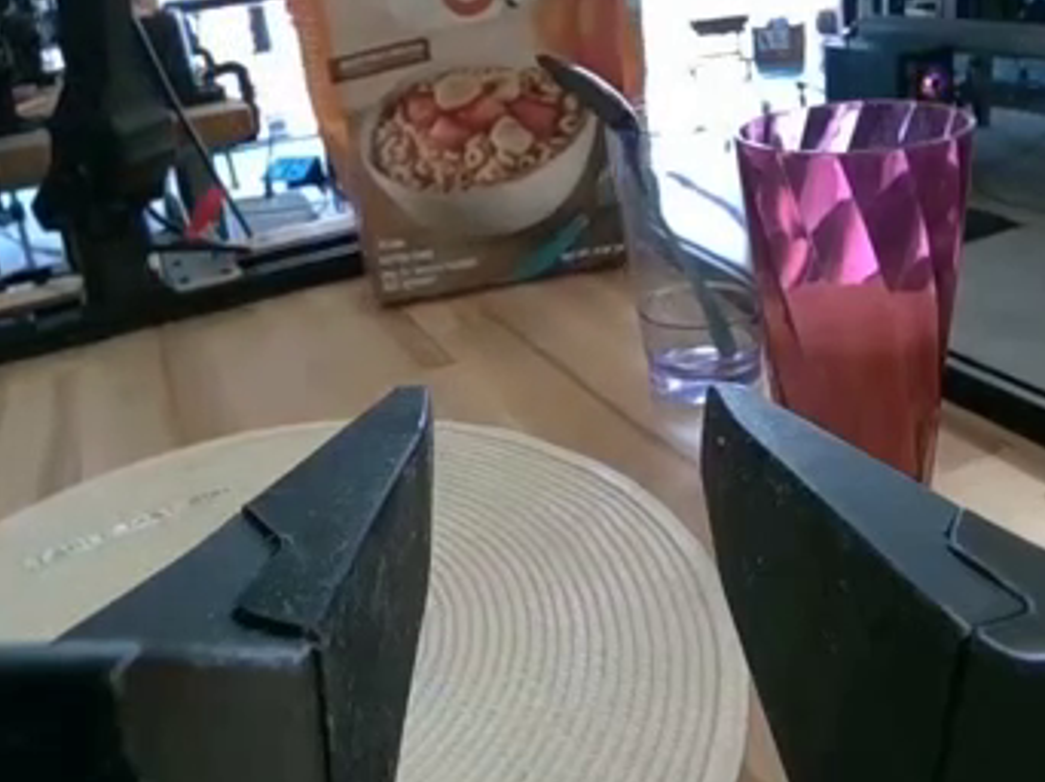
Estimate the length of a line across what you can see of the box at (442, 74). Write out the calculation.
Actual size ≈ 23.7 cm
Endpoints: (313, 93), (640, 47)
Size in pixels = √((640 − 313)² + (93 − 47)²) = 330 px
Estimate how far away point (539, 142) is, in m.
0.712
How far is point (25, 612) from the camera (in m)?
0.418
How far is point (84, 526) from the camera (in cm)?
47.6
